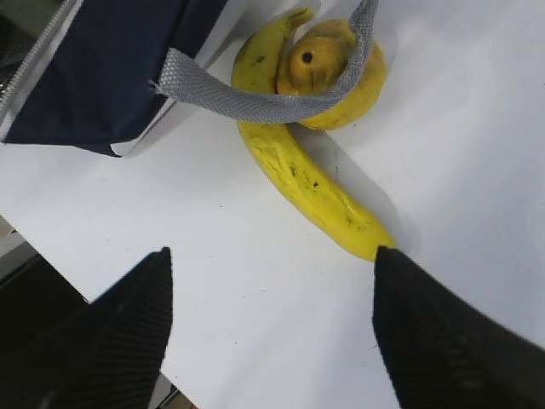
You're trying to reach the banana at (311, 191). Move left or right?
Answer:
Measured against the claw, the banana at (311, 191) lies right.
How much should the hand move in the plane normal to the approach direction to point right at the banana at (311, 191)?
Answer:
Aligning the claw with the banana at (311, 191) in the gripper's frame takes 3.2 centimeters right and 4.9 centimeters down.
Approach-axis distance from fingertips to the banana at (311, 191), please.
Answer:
Along the tool axis, the banana at (311, 191) sits beyond the tool tip by 16.4 centimeters.
